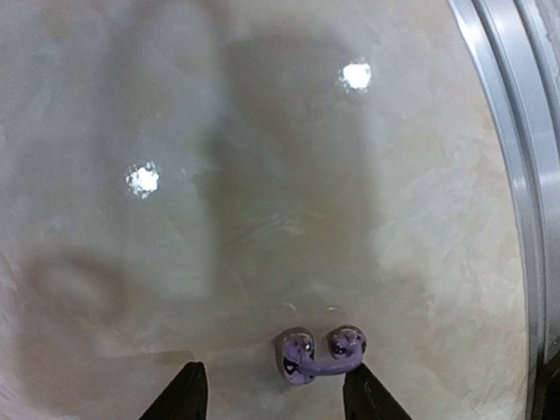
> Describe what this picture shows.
A small purple object with two rounded ends joined by a curved band sits near dark gripper fingertips on a shiny, marbled beige surface, with a grooved silver metal strip along the right side.
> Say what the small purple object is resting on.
a glossy, marbled beige surface
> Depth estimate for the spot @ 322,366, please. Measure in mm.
104
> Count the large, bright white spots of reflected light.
two
